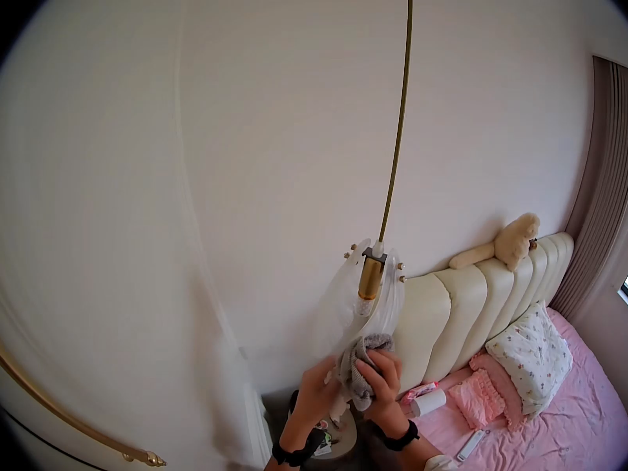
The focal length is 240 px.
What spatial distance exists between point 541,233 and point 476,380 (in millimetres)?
829

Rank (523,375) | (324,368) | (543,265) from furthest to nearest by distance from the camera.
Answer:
1. (543,265)
2. (523,375)
3. (324,368)

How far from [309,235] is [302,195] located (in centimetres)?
10.0

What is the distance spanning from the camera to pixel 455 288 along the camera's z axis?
62.3cm

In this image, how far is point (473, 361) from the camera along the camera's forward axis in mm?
799

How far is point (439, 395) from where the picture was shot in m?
0.682

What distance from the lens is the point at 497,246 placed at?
26.47 inches

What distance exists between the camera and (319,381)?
29.9 cm

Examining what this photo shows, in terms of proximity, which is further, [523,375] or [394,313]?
[523,375]

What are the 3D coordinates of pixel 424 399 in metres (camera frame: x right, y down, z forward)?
(0.406, 0.614, 0.682)

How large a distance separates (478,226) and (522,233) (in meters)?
0.169

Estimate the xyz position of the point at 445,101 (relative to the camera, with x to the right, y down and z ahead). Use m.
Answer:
(0.367, -0.384, 0.536)

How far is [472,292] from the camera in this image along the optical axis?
63.0 cm

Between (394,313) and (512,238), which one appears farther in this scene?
(512,238)

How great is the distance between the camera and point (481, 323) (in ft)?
2.321

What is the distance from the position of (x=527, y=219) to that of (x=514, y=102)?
44.5 cm

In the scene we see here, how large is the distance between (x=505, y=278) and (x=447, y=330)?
0.303m

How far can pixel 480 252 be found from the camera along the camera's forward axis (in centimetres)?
69.8

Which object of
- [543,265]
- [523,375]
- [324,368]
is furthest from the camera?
[543,265]

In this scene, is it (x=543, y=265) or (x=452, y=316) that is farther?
(x=543, y=265)

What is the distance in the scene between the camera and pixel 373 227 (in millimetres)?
617

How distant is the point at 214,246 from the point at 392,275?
16.11 inches

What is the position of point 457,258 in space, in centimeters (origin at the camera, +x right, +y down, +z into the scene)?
(46.5, 7.4, 68.3)
